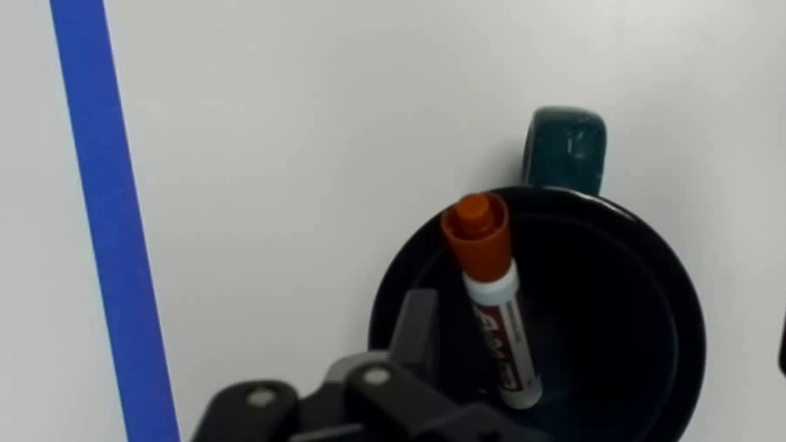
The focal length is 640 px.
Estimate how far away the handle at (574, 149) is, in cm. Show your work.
Real size ≈ 2.7 cm
Endpoints: (525, 142), (605, 154)
Size in pixels = √((605 − 525)² + (154 − 142)²) = 81 px
Distance = focal length × real size / size in pixels = 640 × 2.7 / 81 = 21.3 cm
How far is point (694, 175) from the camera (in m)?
0.284
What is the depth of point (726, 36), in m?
0.282
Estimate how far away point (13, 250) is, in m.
0.290
